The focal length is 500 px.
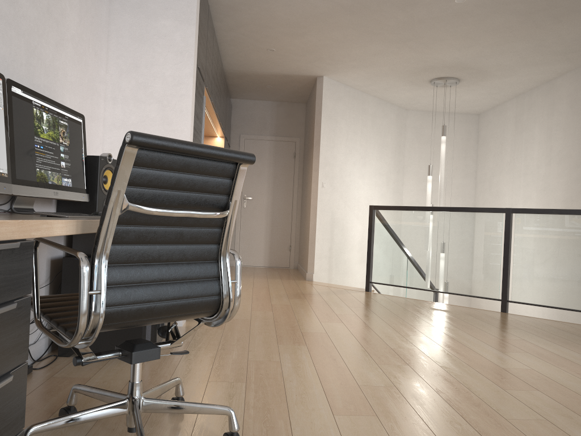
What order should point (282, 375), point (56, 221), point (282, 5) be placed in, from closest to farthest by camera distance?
point (56, 221)
point (282, 375)
point (282, 5)

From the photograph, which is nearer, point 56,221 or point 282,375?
point 56,221

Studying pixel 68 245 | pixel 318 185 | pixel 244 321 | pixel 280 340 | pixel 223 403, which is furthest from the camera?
pixel 318 185

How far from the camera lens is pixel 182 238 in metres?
1.60

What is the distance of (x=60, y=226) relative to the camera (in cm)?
131

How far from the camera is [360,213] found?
290 inches

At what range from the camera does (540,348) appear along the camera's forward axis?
338cm

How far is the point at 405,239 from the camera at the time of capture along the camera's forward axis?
5546 mm

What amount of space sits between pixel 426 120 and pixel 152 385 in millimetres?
7114

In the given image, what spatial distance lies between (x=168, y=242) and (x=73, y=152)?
4.15ft

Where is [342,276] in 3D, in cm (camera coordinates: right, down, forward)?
(73, 82, 708)

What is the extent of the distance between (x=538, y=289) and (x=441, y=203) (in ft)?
6.54

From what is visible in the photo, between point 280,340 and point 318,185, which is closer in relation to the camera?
point 280,340

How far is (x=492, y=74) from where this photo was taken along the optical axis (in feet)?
20.3

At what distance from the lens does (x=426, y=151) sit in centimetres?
833

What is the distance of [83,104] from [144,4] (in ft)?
3.08

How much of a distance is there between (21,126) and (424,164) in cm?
710

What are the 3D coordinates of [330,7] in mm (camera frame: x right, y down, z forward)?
(358, -1882, 4505)

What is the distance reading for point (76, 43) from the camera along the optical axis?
2930 millimetres

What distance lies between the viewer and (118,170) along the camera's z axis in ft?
4.42

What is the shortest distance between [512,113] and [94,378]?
22.3 ft

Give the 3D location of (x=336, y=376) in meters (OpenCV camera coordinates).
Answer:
(0.23, 0.80, 2.56)

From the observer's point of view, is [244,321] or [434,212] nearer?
[244,321]
